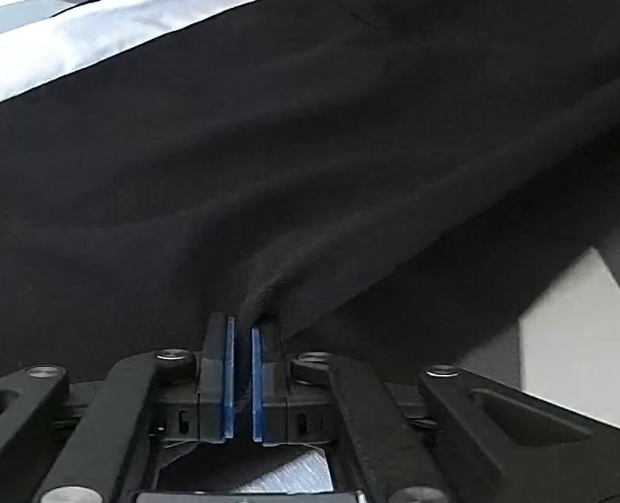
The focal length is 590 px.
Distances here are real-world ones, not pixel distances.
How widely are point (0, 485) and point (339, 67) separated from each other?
0.892ft

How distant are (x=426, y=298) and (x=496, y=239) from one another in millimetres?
52

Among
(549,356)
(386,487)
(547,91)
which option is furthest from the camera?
(547,91)

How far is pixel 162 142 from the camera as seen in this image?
25.1 cm

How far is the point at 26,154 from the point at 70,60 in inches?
2.50

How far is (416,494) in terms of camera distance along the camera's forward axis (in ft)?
0.215

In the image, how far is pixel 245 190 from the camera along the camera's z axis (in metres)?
0.244

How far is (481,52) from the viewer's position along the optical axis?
13.13 inches

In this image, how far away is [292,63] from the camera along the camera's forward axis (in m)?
0.294

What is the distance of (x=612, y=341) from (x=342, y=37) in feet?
0.702

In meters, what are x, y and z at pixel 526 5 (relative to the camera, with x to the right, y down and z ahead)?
(0.159, -0.170, 0.378)

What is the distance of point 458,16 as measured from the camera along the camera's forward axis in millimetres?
352

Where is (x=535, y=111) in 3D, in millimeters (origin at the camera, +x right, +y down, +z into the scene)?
(129, -76, 312)

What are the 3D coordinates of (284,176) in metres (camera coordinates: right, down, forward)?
(-0.011, -0.032, 0.253)

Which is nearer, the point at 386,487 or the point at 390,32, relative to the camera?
the point at 386,487

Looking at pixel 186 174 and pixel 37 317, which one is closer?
pixel 37 317

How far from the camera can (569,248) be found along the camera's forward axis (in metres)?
0.268

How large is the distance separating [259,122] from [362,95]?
6.0cm

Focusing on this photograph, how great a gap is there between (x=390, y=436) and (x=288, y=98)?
0.738ft

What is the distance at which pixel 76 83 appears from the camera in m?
0.261

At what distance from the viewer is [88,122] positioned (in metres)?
0.250

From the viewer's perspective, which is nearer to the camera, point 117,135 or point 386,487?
point 386,487

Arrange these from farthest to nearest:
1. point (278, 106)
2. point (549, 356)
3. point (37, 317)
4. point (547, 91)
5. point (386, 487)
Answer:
1. point (547, 91)
2. point (278, 106)
3. point (549, 356)
4. point (37, 317)
5. point (386, 487)
